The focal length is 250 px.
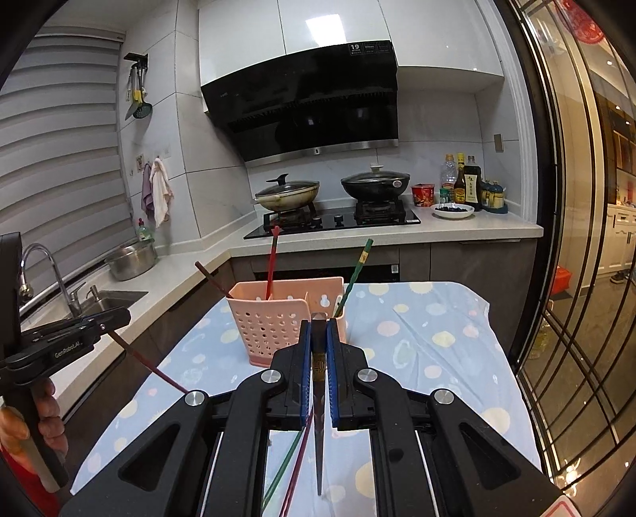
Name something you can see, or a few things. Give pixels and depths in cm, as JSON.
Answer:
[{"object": "dark brown chopstick", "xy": [318, 366], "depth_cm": 11.0}, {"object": "maroon chopstick", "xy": [296, 473], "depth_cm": 22.6}]

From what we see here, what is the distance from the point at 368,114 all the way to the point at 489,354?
1159 mm

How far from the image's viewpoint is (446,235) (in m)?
0.798

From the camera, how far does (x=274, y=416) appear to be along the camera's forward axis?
2.44 inches

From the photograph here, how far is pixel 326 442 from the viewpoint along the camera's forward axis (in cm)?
27.0

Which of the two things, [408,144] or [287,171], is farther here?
[287,171]

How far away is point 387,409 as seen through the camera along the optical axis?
5.8 cm

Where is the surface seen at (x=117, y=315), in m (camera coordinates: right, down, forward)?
(-0.191, 0.045, 0.172)

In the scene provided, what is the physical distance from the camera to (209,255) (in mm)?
939

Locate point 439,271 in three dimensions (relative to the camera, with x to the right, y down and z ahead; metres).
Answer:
(0.461, 0.015, 0.869)

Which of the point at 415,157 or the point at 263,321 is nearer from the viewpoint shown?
the point at 263,321

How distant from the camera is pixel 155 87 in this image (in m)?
0.728

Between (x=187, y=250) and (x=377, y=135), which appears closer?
(x=187, y=250)

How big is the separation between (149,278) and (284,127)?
98.7 centimetres

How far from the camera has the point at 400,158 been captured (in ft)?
4.076

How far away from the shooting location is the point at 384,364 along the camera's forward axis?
38.9 centimetres

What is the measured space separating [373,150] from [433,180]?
0.385 meters

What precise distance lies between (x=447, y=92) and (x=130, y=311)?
5.808 feet
